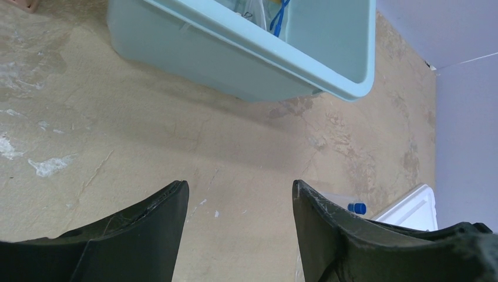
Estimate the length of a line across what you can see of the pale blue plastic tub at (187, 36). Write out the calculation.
Actual size ≈ 22.6 cm
Edges: (116, 50), (374, 50)
Apparent size = 374 − 116 = 258 px
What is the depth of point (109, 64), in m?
0.227
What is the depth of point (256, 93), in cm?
26.2
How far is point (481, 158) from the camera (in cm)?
61.1
